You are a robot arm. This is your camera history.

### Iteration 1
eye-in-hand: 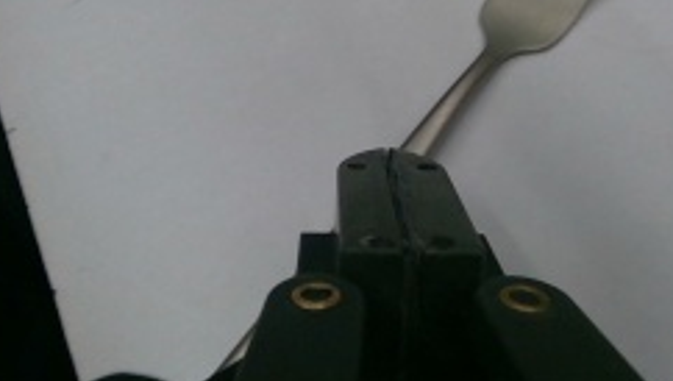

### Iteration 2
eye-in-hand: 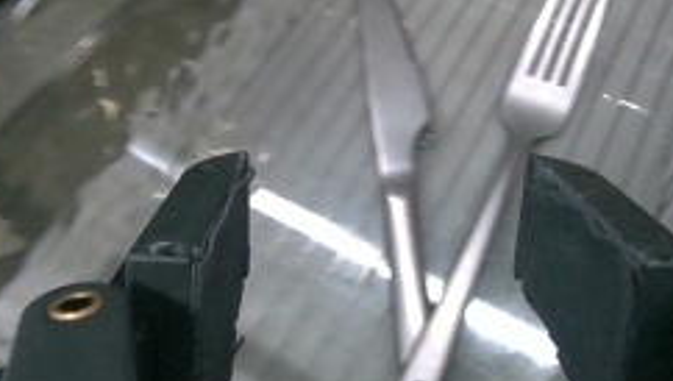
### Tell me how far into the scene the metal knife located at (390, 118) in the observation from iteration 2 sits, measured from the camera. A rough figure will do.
22 cm

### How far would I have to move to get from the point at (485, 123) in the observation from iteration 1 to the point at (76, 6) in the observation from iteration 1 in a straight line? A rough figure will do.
13 cm

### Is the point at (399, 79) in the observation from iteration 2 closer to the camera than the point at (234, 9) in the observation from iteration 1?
no

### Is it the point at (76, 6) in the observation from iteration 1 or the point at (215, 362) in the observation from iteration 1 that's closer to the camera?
the point at (215, 362) in the observation from iteration 1

